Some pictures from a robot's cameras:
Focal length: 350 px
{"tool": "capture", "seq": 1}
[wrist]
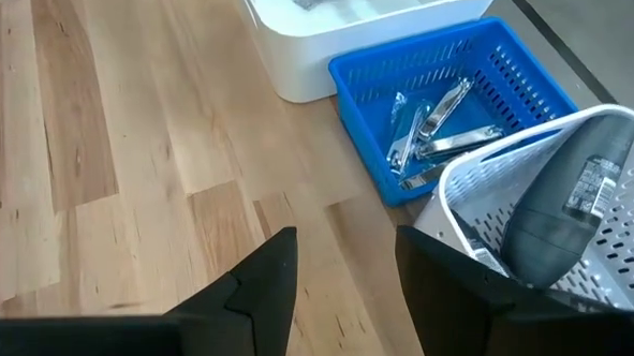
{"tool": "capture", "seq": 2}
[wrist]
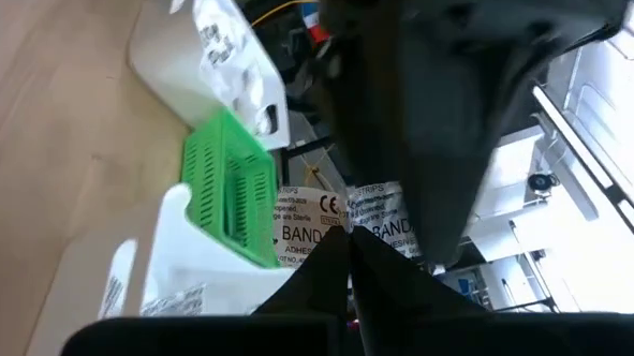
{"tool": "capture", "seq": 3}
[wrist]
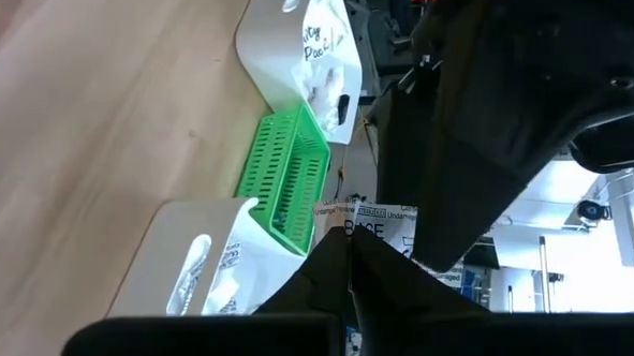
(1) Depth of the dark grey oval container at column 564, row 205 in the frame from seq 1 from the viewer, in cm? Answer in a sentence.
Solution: The estimated depth of the dark grey oval container at column 564, row 205 in the frame from seq 1 from the camera is 20.1 cm.
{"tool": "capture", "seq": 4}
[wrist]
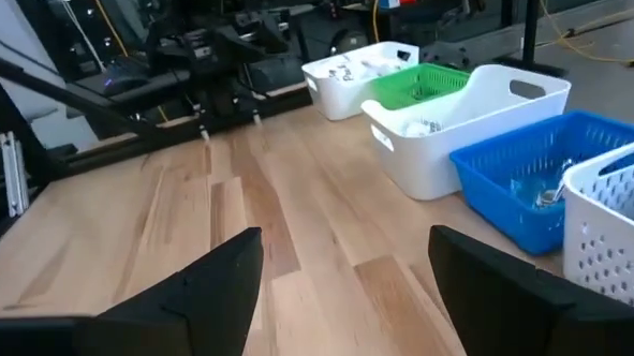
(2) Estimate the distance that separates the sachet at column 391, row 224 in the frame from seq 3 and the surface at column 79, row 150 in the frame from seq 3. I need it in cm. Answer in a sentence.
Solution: The real-world distance between the sachet at column 391, row 224 in the frame from seq 3 and the surface at column 79, row 150 in the frame from seq 3 is approximately 20.5 cm.
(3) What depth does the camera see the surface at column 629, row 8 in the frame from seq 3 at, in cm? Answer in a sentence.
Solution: Measured from the camera, the surface at column 629, row 8 in the frame from seq 3 is 8.5 cm away.
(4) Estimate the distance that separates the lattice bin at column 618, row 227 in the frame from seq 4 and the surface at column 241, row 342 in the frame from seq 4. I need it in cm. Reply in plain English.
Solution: Straight-line distance, the lattice bin at column 618, row 227 in the frame from seq 4 to the surface at column 241, row 342 in the frame from seq 4: 20.9 cm.
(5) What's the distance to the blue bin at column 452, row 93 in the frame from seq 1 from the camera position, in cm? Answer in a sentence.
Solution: Measured from the camera, the blue bin at column 452, row 93 in the frame from seq 1 is 29.6 cm away.
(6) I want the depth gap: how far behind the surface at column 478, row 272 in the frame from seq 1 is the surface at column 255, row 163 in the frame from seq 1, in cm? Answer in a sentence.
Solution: The front-to-back separation from the surface at column 478, row 272 in the frame from seq 1 back to the surface at column 255, row 163 in the frame from seq 1 is 19.7 cm.
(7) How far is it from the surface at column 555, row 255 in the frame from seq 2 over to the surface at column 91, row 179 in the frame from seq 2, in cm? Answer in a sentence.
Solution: The distance separating the surface at column 555, row 255 in the frame from seq 2 and the surface at column 91, row 179 in the frame from seq 2 is roughly 399.3 cm.
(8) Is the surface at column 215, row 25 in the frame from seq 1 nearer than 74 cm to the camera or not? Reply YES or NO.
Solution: YES
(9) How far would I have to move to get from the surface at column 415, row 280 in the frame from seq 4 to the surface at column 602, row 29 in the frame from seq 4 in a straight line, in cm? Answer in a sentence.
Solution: The surface at column 415, row 280 in the frame from seq 4 and the surface at column 602, row 29 in the frame from seq 4 sit about 426.2 cm from each other.
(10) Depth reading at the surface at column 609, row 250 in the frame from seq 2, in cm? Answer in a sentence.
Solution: The surface at column 609, row 250 in the frame from seq 2 has a depth from the camera of 307.0 cm.
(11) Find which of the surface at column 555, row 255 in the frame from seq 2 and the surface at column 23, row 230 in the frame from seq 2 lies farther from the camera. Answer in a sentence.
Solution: Comparing the surface at column 555, row 255 in the frame from seq 2 with the surface at column 23, row 230 in the frame from seq 2, the object at greater depth is the surface at column 555, row 255 in the frame from seq 2.
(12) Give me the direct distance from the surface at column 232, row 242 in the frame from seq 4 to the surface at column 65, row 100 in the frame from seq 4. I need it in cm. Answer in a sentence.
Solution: Measured in 3D, the distance from the surface at column 232, row 242 in the frame from seq 4 to the surface at column 65, row 100 in the frame from seq 4 is 71.5 cm.
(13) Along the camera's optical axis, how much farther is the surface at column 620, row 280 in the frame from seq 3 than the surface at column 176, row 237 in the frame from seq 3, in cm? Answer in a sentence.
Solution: Relative to the camera, the surface at column 620, row 280 in the frame from seq 3 is deeper than the surface at column 176, row 237 in the frame from seq 3 by 279.5 cm.
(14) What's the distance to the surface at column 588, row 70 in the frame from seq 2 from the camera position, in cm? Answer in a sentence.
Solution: Looking through the camera, the surface at column 588, row 70 in the frame from seq 2 is about 295.7 cm away.
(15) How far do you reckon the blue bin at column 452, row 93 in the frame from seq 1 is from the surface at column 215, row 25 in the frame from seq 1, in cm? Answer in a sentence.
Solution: The distance of the blue bin at column 452, row 93 in the frame from seq 1 from the surface at column 215, row 25 in the frame from seq 1 is about 22.7 cm.
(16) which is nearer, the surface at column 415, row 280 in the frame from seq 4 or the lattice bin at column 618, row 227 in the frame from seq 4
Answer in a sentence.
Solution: Of the surface at column 415, row 280 in the frame from seq 4 and the lattice bin at column 618, row 227 in the frame from seq 4, the camera is closer to the lattice bin at column 618, row 227 in the frame from seq 4.
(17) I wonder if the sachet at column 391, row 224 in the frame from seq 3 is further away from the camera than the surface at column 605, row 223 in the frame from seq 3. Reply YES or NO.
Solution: NO
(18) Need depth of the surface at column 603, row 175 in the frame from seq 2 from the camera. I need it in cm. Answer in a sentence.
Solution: The surface at column 603, row 175 in the frame from seq 2 has a depth from the camera of 302.1 cm.
